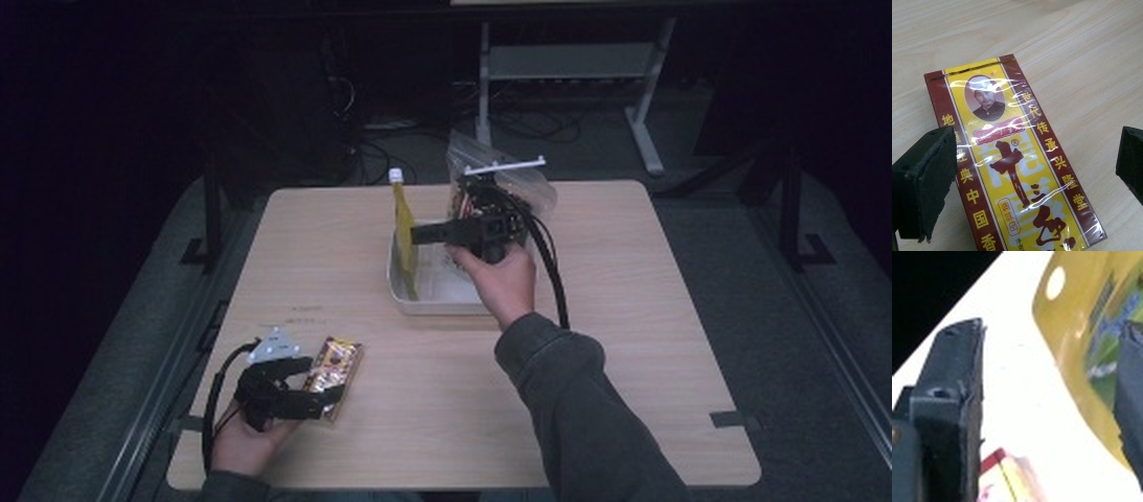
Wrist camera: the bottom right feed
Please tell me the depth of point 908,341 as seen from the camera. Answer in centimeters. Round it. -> Point 908,341 is at a depth of 113 centimeters.
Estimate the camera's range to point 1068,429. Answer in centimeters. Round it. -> The depth of point 1068,429 is 35 centimeters.
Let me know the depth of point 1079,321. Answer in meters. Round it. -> The camera sees point 1079,321 at a depth of 0.14 meters.
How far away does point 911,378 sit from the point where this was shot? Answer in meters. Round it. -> Point 911,378 sits 0.48 meters from the camera.
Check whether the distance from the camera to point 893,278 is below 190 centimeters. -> yes
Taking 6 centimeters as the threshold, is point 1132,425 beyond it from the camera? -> yes
